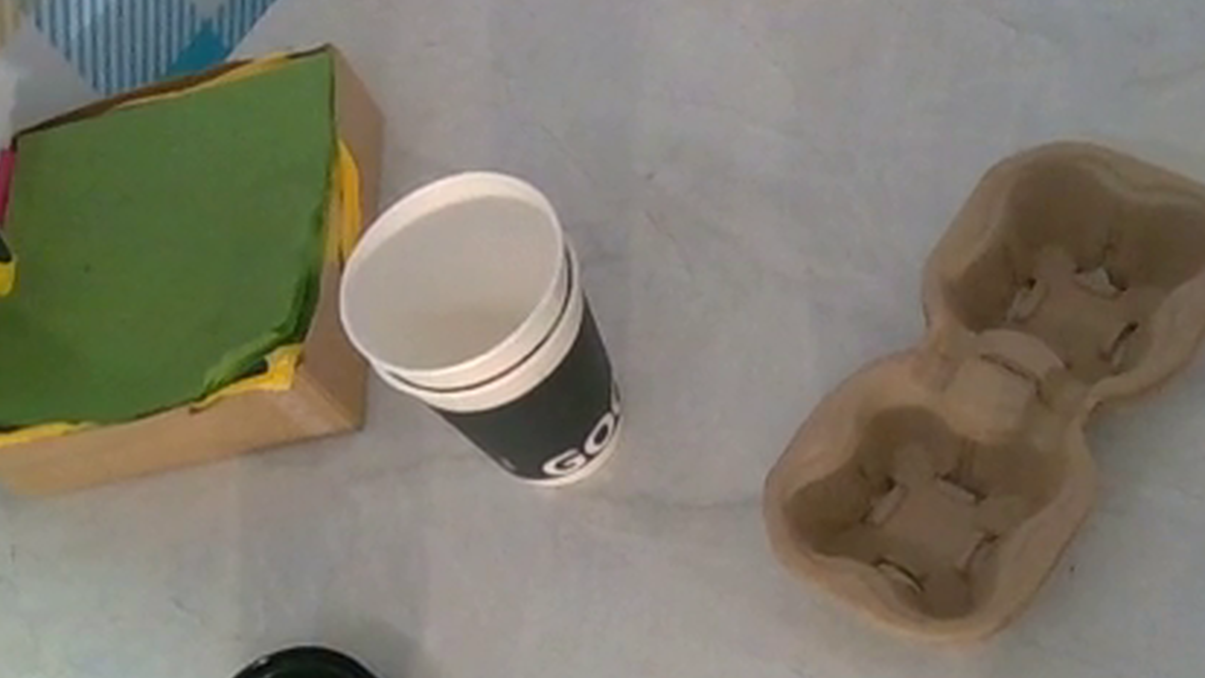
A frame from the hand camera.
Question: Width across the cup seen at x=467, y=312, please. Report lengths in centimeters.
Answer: I'd put it at 7.7 centimeters.

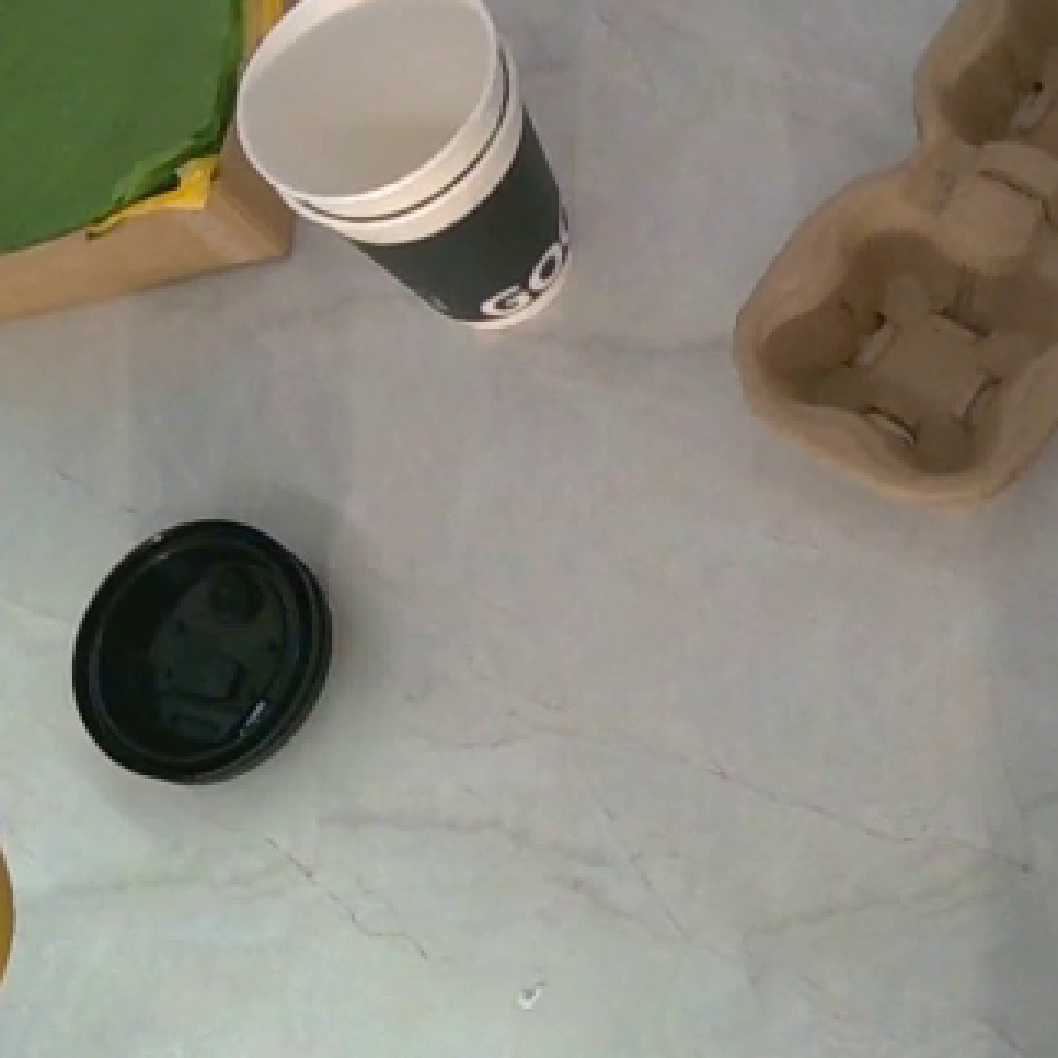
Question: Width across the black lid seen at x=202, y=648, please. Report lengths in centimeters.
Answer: I'd put it at 9.3 centimeters.

